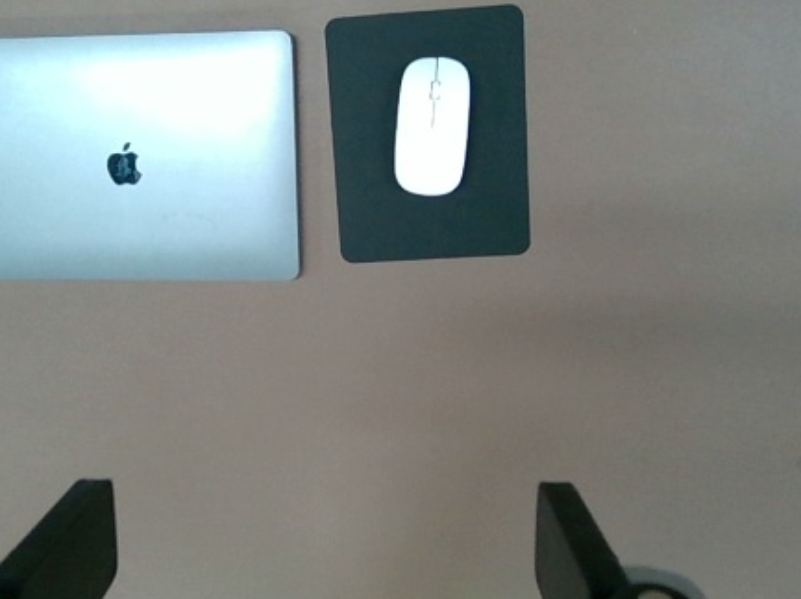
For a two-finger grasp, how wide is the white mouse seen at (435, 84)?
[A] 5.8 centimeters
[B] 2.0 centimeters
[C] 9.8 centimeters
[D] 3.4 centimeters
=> [A] 5.8 centimeters
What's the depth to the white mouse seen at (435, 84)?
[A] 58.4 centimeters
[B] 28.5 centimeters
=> [A] 58.4 centimeters
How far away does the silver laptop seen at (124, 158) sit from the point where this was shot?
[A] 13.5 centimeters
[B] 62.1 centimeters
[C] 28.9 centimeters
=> [B] 62.1 centimeters
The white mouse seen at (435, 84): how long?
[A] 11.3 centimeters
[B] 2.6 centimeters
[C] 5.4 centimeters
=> [A] 11.3 centimeters
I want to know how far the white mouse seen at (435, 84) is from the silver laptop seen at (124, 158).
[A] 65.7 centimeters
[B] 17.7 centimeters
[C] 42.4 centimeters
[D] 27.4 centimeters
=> [D] 27.4 centimeters
